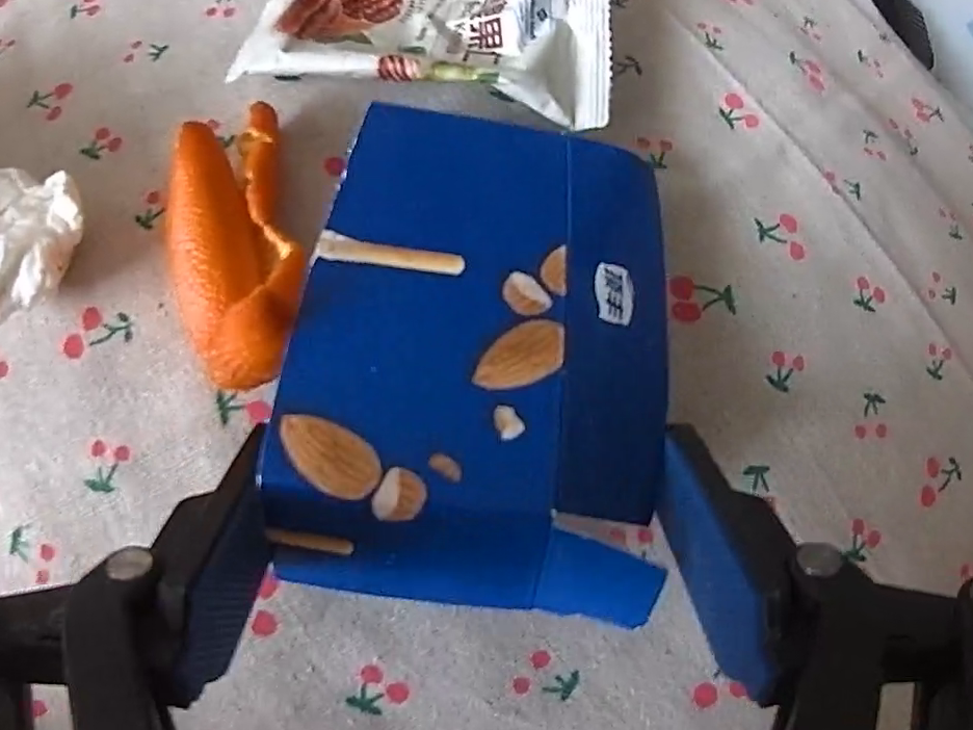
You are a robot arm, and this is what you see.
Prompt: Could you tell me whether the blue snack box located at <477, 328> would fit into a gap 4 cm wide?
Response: No.

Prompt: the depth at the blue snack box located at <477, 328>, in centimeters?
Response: The camera is 11.6 cm from the blue snack box located at <477, 328>.

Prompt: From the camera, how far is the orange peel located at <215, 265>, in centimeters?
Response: Its depth is about 12.1 cm.

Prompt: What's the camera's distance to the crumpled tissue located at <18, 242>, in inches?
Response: It's 4.6 in away.

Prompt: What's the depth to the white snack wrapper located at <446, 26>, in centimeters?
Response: I'd estimate 17.0 cm.

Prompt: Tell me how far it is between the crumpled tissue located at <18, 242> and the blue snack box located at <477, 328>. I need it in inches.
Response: About 4.1 in.

